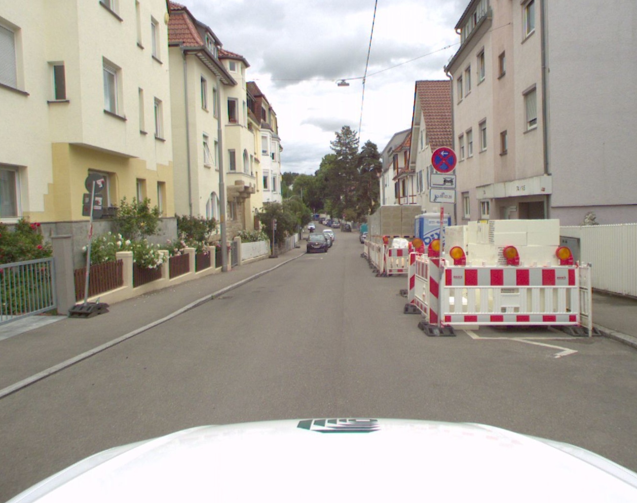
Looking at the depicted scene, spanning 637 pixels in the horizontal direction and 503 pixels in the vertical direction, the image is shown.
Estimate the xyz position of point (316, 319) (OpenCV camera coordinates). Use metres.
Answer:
(-0.01, 1.24, 9.19)

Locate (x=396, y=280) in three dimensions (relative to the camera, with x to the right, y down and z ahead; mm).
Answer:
(2600, 944, 16169)

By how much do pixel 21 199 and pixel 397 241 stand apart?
41.8 ft

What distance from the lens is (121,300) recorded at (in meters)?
12.3

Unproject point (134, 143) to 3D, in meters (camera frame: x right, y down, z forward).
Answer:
(-6.33, -3.71, 17.06)

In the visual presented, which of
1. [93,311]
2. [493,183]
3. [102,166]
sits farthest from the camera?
[493,183]

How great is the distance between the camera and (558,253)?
13572mm

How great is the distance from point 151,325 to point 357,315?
3.85 metres

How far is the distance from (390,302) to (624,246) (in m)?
5.15

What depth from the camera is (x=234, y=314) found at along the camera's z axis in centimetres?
1017

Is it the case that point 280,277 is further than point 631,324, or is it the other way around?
point 280,277

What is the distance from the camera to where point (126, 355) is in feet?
23.2

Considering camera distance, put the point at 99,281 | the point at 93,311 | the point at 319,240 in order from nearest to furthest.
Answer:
1. the point at 93,311
2. the point at 99,281
3. the point at 319,240

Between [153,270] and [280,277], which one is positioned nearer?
[153,270]

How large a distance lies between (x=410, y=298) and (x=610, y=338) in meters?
3.84

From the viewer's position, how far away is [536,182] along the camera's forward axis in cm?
1385

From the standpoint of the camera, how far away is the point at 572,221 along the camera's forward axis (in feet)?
45.0

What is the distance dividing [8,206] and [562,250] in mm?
14669

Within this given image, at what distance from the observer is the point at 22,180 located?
12.8 metres

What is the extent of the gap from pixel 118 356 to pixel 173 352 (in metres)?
0.75

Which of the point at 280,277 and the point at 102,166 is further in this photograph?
the point at 280,277

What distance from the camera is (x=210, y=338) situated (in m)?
7.97

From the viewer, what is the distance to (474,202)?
72.0 feet
